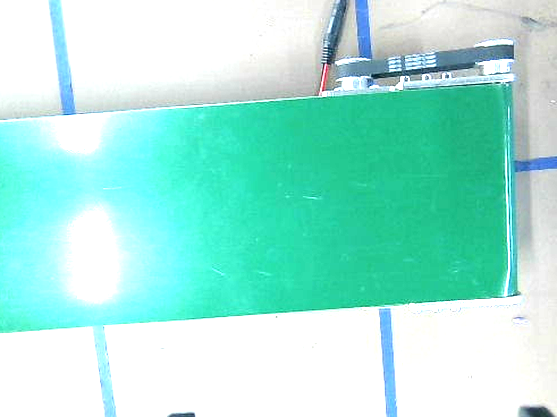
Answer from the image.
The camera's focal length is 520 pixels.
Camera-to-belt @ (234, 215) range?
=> roughly 0.371m
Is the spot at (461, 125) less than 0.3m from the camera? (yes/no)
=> no
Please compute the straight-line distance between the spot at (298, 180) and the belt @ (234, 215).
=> roughly 0.051m
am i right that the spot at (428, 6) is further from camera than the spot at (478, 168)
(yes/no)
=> yes
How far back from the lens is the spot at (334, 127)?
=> roughly 0.360m
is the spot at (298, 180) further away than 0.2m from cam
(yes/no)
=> yes
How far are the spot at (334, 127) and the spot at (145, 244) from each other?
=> roughly 0.156m
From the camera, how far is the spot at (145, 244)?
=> roughly 0.377m
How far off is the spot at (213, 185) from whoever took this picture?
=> roughly 0.370m
